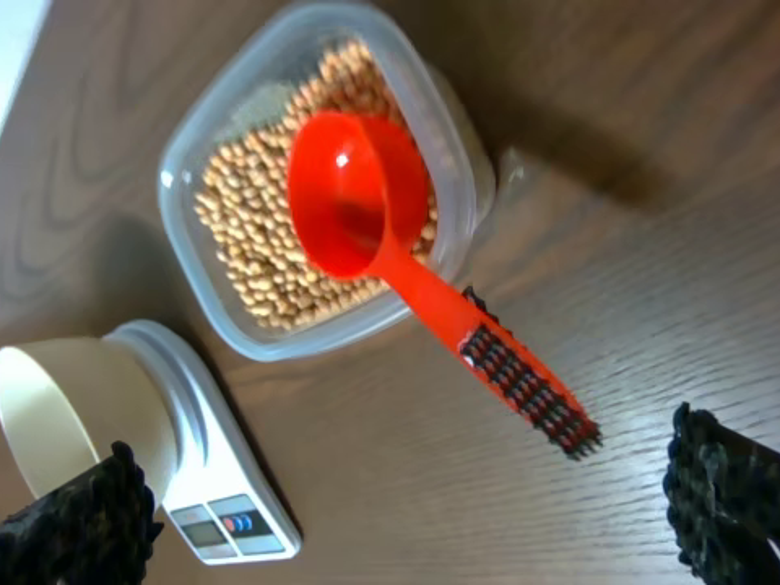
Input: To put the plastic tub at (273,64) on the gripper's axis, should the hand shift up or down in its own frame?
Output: In the gripper's frame, pointing straight at the plastic tub at (273,64) requires the gripper to move up.
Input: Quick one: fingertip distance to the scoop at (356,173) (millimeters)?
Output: The fingertips are 149 mm from the scoop at (356,173).
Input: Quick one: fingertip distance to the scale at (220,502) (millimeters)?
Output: The fingertips are 379 mm from the scale at (220,502).
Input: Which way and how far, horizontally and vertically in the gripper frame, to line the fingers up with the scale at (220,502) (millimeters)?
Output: To center the scale at (220,502) on the tool axis, the gripper moves 138 mm left and 259 mm down.
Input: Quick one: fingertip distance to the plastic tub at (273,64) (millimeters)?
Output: The fingertips are 175 mm from the plastic tub at (273,64).
